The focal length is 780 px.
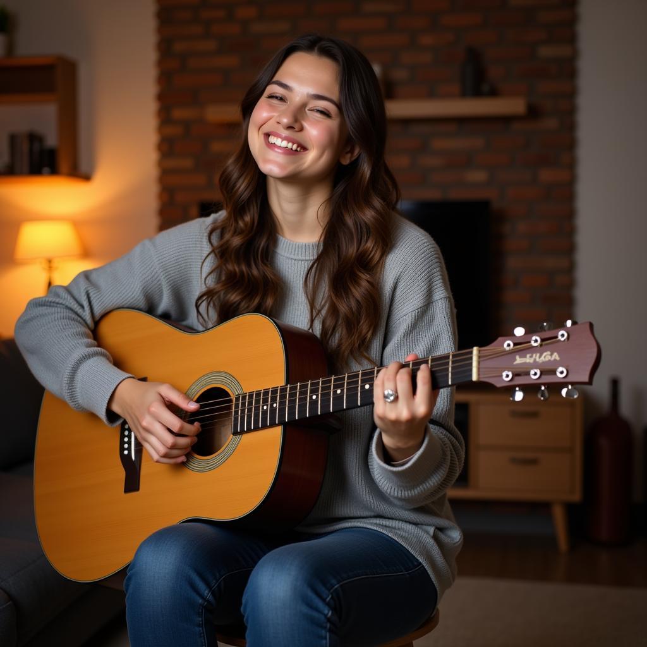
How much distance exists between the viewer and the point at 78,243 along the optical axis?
153 inches

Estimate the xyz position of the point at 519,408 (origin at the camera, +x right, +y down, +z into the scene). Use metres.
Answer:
(0.79, 0.34, 3.17)

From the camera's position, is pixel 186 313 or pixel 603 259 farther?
pixel 603 259

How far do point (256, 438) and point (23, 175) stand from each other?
3.05 meters

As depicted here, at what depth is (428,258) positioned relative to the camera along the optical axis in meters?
1.40

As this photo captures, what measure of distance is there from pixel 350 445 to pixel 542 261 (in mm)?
2468

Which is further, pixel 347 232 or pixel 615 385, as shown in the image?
pixel 615 385

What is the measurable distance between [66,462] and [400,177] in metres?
2.50

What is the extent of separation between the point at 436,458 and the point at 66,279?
319 centimetres

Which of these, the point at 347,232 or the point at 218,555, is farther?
the point at 347,232

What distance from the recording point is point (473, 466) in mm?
3236

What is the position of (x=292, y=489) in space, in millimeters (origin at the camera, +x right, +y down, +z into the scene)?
(-48, 256, 1209)

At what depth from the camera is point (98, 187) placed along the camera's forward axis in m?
4.00

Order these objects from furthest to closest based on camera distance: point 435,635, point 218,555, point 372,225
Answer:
point 435,635, point 372,225, point 218,555

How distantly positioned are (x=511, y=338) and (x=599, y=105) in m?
2.85

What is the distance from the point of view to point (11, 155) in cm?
387

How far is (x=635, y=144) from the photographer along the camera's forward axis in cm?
349

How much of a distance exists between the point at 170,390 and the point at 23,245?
2.66 m

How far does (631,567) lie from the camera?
2.96m

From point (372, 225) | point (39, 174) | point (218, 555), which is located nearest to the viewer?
point (218, 555)

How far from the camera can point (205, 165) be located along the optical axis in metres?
3.85

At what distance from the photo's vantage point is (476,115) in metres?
3.53

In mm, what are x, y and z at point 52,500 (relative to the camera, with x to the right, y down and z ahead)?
(-520, 338, 1499)
